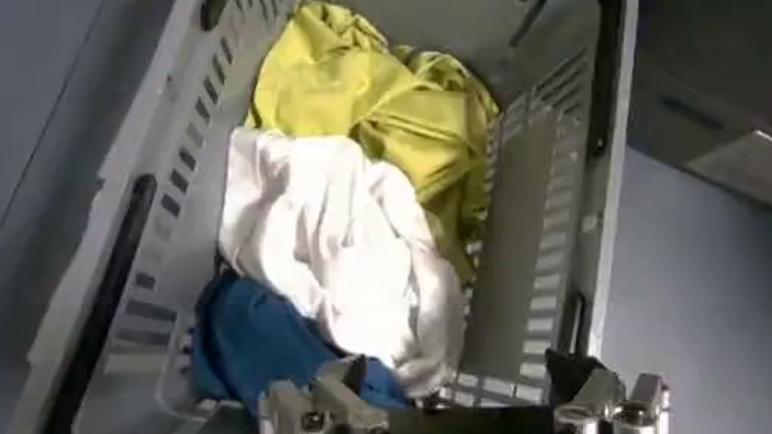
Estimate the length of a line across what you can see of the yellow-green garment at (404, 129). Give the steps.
Real size ≈ 28.2 cm
Edges: (279, 39), (481, 185)
Size in pixels = √((481 - 279)² + (185 - 39)²) = 249 px
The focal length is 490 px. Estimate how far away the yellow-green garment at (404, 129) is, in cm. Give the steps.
Distance = focal length × real size / size in pixels = 490 × 28.2 / 249 = 55.5 cm
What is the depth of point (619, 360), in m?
0.667
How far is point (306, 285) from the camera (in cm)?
47.4
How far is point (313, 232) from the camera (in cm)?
47.9
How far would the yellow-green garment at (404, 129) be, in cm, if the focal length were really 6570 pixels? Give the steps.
Distance = focal length × real size / size in pixels = 6570 × 28.2 / 249 = 744.1 cm
